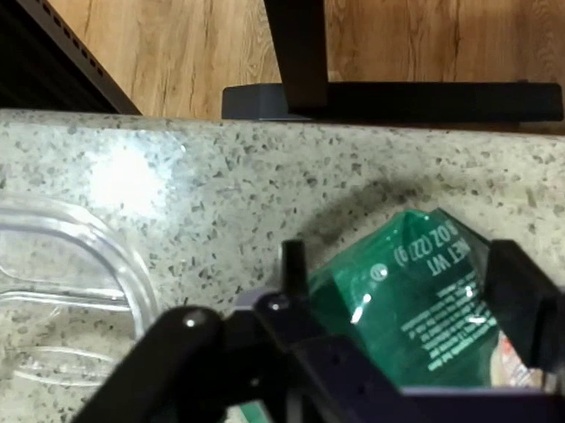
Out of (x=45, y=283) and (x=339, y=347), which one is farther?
(x=45, y=283)

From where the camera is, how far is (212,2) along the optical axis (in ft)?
4.049

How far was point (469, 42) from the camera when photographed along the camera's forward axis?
1.180 metres

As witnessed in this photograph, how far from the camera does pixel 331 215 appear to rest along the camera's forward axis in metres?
0.232

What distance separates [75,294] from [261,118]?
878mm

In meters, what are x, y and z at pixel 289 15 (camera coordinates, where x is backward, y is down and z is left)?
(-0.760, -0.273, -0.010)

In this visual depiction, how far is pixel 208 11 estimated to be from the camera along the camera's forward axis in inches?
48.38

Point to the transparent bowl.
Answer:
[110, 246]

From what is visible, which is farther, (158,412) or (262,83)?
(262,83)

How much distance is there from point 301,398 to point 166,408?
0.023 metres

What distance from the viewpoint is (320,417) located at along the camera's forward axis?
0.285ft

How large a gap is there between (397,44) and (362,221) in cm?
105.9

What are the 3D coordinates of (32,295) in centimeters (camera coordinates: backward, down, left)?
(-23.3, 3.6, 10.6)

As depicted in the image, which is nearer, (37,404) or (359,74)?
(37,404)

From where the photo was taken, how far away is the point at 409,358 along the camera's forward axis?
16.0 cm

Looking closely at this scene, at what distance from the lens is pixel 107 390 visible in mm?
95

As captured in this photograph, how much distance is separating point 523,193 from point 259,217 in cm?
11.3

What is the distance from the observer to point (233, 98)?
3.584ft
